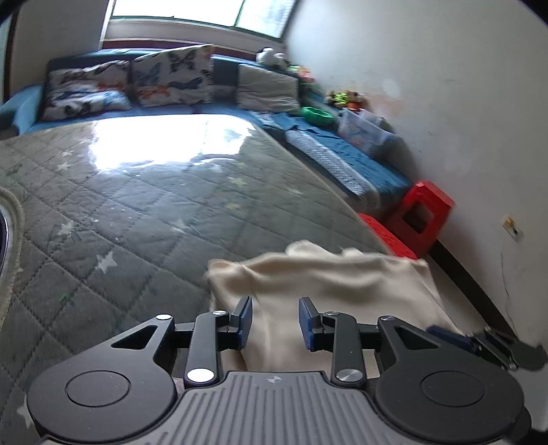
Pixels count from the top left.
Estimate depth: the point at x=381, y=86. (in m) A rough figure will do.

1.8 m.

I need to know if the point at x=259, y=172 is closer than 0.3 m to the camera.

No.

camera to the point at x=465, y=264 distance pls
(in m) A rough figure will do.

1.6 m.

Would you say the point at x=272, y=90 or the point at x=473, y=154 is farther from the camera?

The point at x=272, y=90.

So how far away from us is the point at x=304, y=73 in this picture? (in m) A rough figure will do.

2.2 m.

